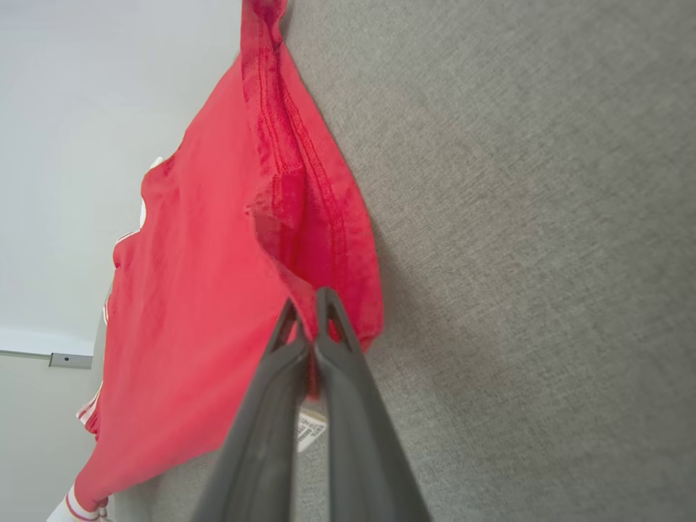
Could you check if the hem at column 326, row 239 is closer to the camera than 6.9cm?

no

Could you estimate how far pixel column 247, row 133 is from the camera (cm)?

The depth is 19.9cm.

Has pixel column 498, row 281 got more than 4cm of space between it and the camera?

yes

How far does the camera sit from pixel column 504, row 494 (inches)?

Around 3.8in.

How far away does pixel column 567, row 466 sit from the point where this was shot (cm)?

Close to 8.9cm.

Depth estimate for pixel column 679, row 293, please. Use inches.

About 3.1in.

